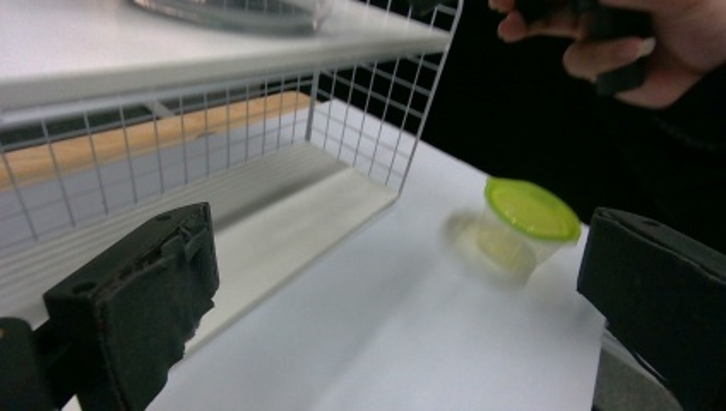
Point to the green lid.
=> (529, 213)
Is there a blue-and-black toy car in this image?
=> No
